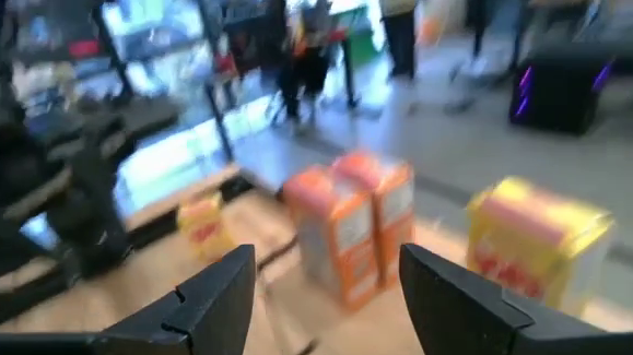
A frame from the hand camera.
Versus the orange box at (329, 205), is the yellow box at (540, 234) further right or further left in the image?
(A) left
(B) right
B
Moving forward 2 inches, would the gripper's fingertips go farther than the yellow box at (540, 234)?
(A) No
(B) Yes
A
